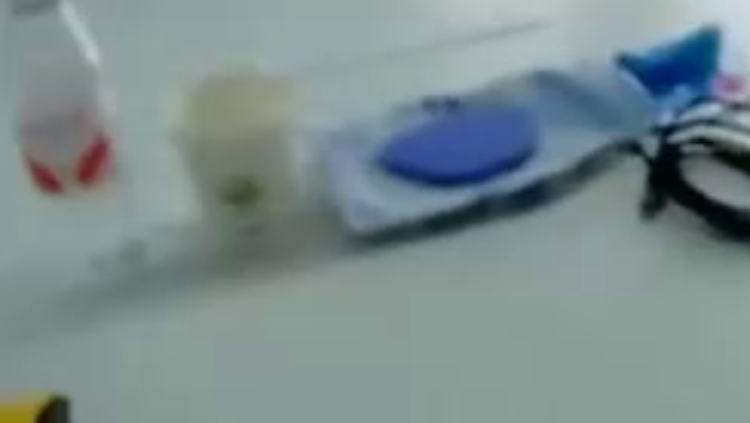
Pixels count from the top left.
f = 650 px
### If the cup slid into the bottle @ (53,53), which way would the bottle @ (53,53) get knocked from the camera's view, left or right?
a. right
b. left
b

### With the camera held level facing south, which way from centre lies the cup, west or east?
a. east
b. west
a

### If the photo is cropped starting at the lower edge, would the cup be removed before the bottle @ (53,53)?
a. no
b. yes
b

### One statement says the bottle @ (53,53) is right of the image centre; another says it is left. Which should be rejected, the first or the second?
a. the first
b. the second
a

